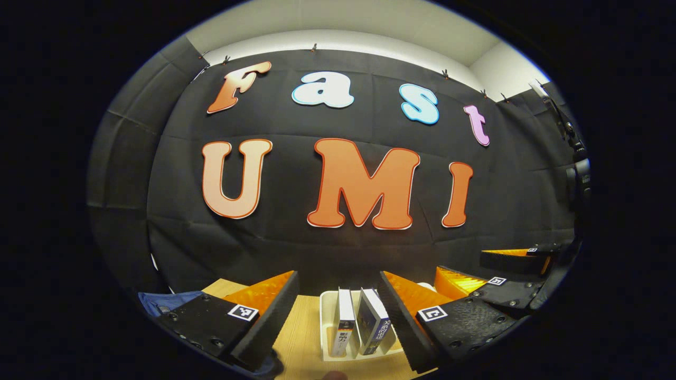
> What is the distance between the camera and the point at (348,141) (millimetres)?
About 521 mm.
> The point at (430,262): more than 1000 mm from the lens or not? Yes or no?
no
> Tell me the distance between the camera and the point at (303,179). Use millimetres.
It's roughly 525 mm from the lens.
> Does the gap between the lens and the point at (221,273) exceed 1000 mm? Yes or no?
no
> camera to the point at (459,218) distance pls
Use millimetres.
I'd say 551 mm.
> Check: the point at (355,128) nearer than 1100 mm to camera? Yes or no?
yes
> How far from the camera would you say the point at (301,132) is (millimetres)?
519 mm from the camera.
